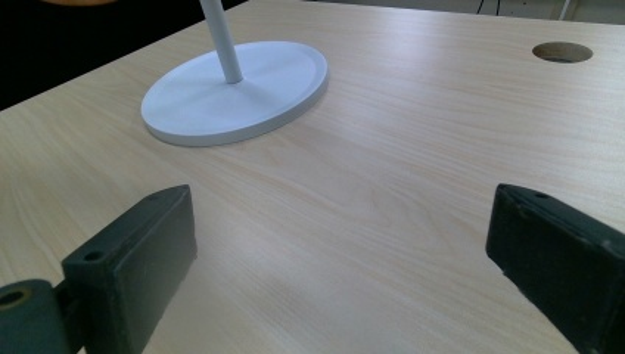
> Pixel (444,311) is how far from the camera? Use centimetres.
15.6 cm
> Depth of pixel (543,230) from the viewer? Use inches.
2.9 in
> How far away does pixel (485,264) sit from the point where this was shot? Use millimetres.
170 mm
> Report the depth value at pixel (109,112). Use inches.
14.6 in
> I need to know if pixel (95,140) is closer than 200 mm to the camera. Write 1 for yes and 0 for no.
0
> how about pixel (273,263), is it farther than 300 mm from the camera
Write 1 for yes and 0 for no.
0
